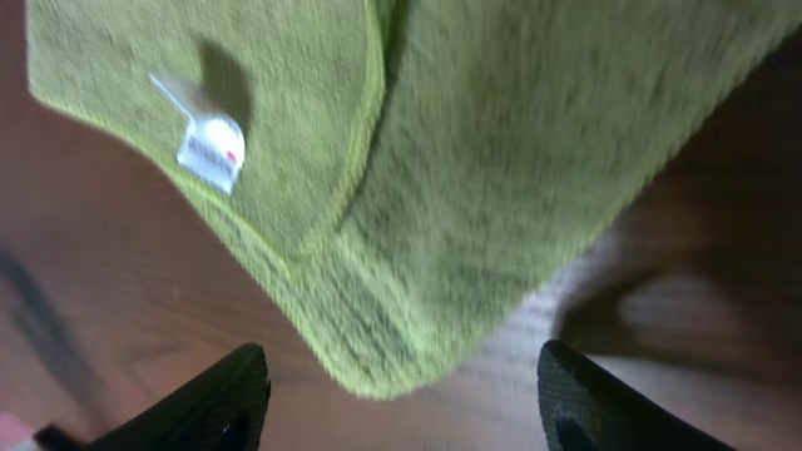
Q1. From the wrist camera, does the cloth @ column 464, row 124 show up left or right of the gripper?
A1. right

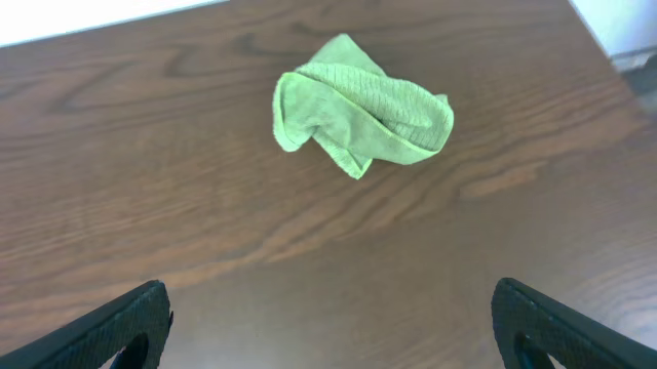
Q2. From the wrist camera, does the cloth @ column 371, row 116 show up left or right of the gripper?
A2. right

